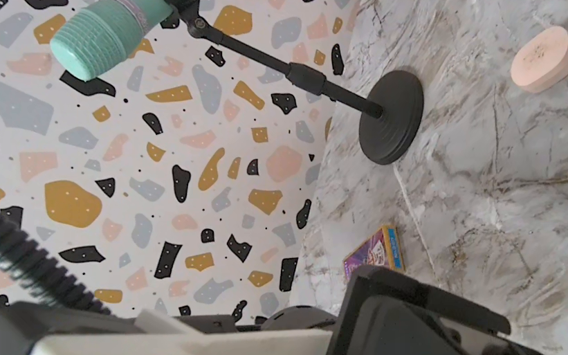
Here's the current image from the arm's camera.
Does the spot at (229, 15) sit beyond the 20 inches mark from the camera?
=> Yes.
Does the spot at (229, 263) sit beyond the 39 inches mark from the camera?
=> No.
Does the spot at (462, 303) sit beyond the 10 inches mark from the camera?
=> No.
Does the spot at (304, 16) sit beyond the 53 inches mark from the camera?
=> No.
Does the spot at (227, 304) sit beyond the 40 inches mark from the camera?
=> No.
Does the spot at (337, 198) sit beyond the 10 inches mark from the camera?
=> Yes.
